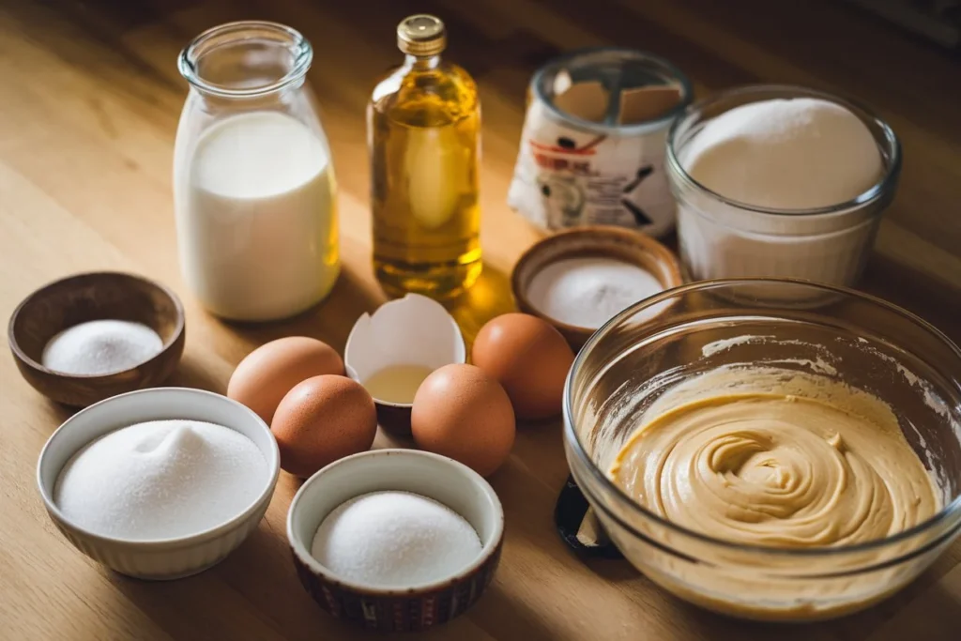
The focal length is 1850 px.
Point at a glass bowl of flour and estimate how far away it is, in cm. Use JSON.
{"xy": [781, 184], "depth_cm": 99.7}
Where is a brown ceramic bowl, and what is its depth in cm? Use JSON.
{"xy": [397, 479], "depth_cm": 87.8}
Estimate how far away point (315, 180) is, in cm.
98.3
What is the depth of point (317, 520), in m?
0.861
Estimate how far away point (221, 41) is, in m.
0.974
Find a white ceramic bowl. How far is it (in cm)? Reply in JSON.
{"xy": [158, 549], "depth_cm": 82.7}
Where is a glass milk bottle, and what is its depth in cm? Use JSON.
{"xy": [254, 176], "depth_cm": 97.7}
